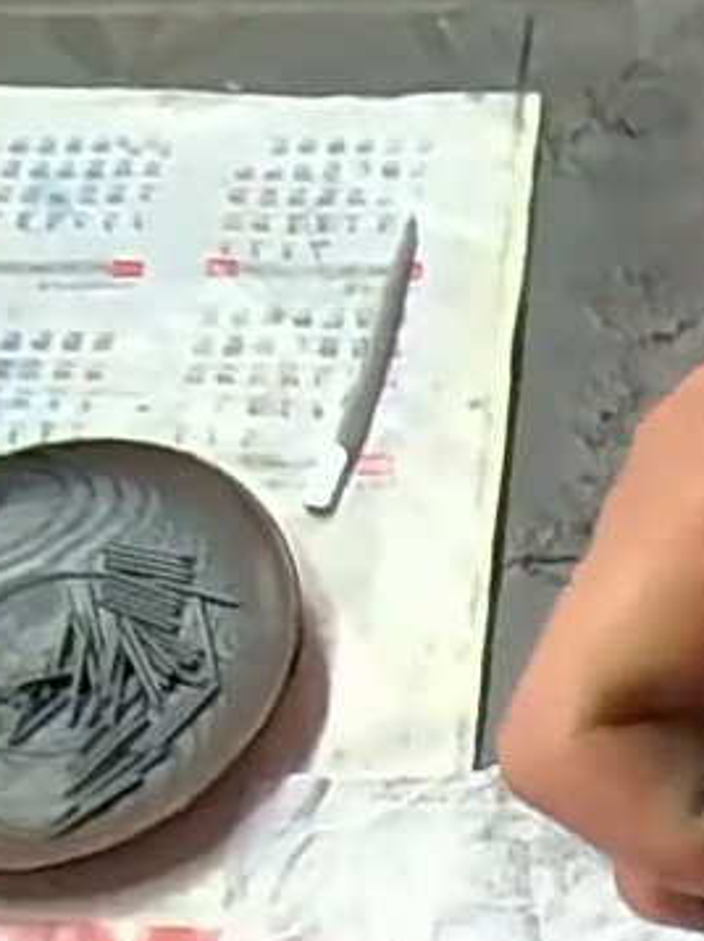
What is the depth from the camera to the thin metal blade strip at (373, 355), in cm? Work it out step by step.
Edges: (417, 228), (316, 518)
Actual size parallel to the image plane: about 8.3 cm
Apparent size = sqrt((417 - 316)^2 + (518 - 228)^2) = 307 px
Focal length: about 1580 px
Depth = focal length * actual size / apparent size = 1580 * 8.3 / 307 = 42.7 cm
